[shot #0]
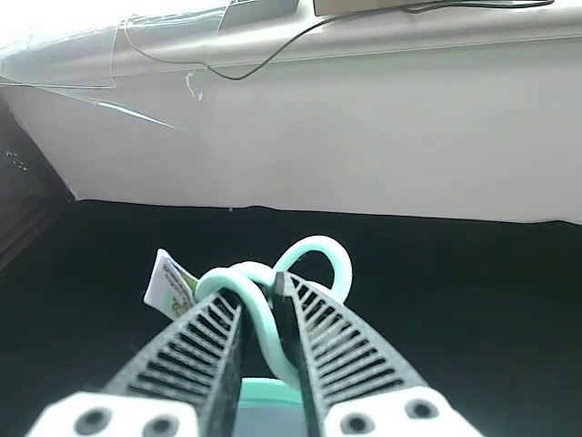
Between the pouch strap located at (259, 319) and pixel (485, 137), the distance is 37.1 cm.
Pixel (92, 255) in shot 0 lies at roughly 59.0 cm from the camera.
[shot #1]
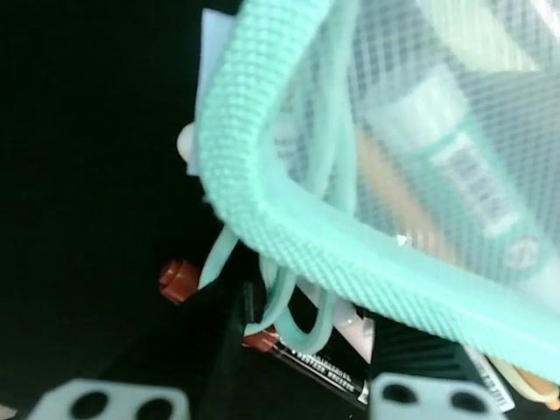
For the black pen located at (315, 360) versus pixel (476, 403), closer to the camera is pixel (476, 403).
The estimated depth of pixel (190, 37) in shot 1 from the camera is 10.0 cm.
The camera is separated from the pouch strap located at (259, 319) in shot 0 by 11.7 cm.
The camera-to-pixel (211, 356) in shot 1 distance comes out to 8.8 cm.
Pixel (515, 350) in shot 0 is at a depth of 41.6 cm.
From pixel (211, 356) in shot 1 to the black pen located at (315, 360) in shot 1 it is 7.3 cm.
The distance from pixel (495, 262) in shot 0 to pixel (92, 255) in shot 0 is 53.1 cm.
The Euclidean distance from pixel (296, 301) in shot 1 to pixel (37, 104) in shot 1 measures 9.7 cm.
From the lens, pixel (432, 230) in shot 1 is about 11.5 cm away.
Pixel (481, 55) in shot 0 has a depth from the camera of 35.2 cm.
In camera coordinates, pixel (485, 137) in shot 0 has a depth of 40.9 cm.
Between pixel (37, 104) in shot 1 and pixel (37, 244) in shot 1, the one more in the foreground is pixel (37, 104) in shot 1.
